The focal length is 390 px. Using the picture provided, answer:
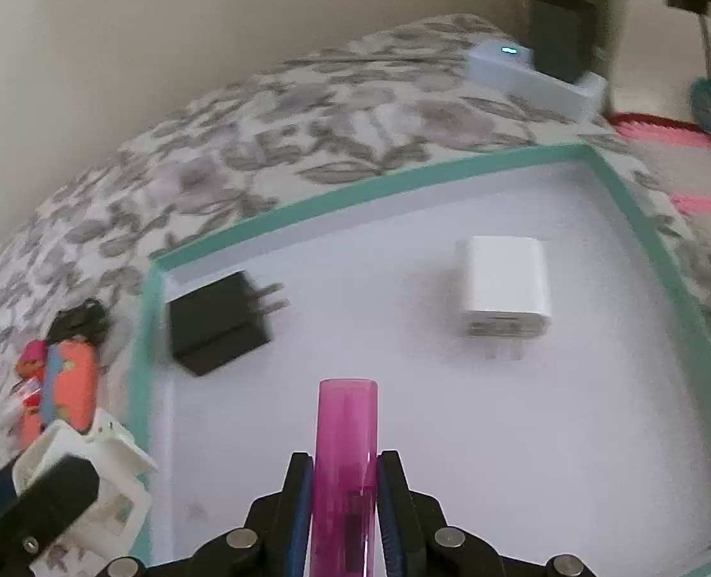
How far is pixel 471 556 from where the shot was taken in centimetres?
6.3

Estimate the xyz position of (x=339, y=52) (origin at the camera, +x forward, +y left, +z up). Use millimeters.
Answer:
(403, 15, 281)

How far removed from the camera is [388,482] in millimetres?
94

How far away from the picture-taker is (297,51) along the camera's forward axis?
0.456 metres

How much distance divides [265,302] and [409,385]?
0.101 m

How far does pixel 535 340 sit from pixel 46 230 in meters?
0.580

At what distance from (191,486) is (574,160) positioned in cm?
29.5

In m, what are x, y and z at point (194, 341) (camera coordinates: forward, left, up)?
(0.193, 0.085, -0.026)

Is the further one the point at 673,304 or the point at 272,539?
the point at 673,304

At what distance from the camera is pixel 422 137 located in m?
0.278

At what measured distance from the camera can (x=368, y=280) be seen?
0.717ft

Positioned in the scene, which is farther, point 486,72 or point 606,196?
point 486,72

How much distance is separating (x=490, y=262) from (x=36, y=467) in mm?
202

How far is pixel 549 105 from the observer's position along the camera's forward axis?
267 mm

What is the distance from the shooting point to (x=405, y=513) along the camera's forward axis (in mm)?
80

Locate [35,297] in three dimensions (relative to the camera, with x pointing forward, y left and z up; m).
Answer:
(0.340, 0.362, 0.009)

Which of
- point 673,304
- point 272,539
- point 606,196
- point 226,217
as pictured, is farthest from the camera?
point 226,217

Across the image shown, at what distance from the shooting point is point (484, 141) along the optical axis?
26.2cm

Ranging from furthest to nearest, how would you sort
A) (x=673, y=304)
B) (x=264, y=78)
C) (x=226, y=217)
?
(x=264, y=78) > (x=226, y=217) > (x=673, y=304)

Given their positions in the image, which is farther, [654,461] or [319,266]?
[319,266]

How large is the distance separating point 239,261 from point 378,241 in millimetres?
92

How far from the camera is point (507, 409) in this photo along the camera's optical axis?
0.534 feet

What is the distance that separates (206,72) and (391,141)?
336 mm
